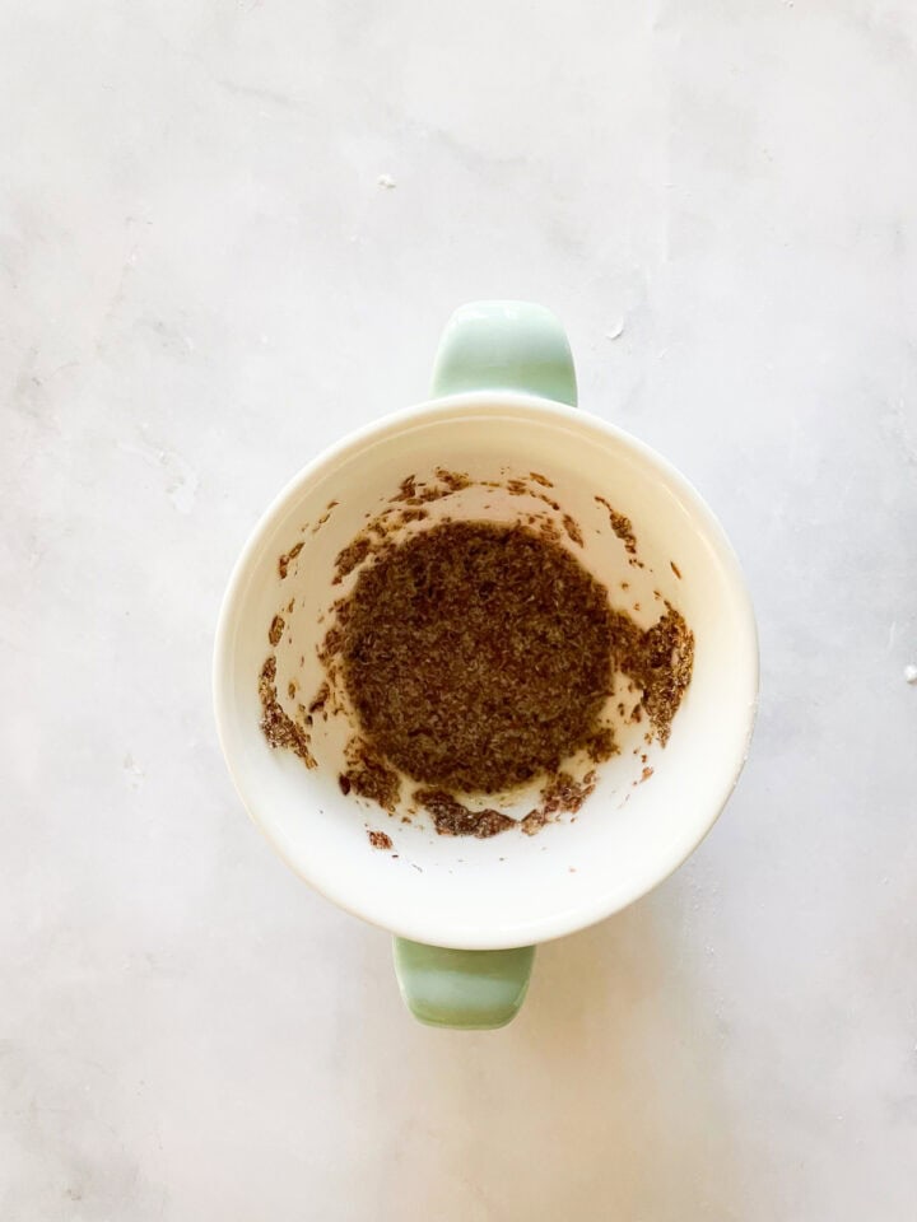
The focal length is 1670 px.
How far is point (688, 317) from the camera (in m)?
0.43
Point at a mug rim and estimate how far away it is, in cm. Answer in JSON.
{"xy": [438, 413], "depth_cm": 35.7}
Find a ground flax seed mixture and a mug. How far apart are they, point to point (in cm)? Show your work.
Ground flax seed mixture: at (478, 662), depth ≈ 42.9 cm
Mug: at (632, 796), depth ≈ 39.4 cm
Difference in the image plane ≈ 4.7 cm
Depth difference = 42.9 − 39.4 = 3.5 cm
Distance = √(difference in the image plane² + depth difference²) = √(4.7² + 3.5²) = 5.9 cm
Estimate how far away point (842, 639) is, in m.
0.44
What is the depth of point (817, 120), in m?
0.44
